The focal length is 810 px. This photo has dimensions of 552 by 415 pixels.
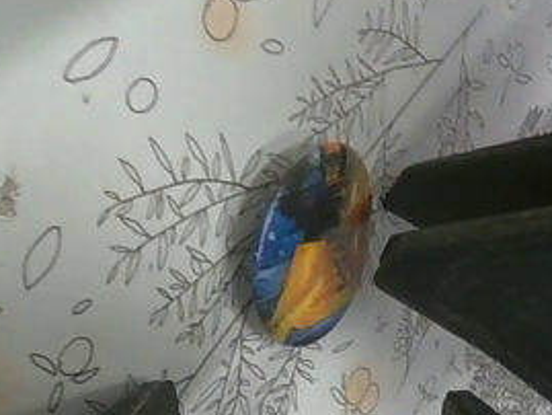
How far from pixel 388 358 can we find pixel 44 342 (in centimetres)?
10.4

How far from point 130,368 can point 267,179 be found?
0.047 meters

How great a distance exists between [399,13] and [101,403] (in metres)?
0.110

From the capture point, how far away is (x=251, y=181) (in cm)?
16.2

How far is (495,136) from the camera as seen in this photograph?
232 mm

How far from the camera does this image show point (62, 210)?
0.429 feet

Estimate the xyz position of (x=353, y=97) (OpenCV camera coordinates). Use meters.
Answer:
(0.017, -0.024, 0.182)

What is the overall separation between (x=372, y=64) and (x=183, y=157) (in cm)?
5.8

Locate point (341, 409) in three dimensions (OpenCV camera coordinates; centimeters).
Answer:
(1.6, 5.0, 19.6)

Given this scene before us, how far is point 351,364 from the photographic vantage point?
0.196 metres

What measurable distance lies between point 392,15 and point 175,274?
8.1 centimetres

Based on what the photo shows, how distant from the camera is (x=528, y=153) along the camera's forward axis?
18.0 cm

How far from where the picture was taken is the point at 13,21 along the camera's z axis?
0.397 ft

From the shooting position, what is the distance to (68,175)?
0.131m

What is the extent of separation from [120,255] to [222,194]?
0.026 metres

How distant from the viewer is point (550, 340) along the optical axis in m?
0.160

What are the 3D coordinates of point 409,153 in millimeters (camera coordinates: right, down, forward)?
(33, -13, 201)

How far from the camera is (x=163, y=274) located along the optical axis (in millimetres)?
147
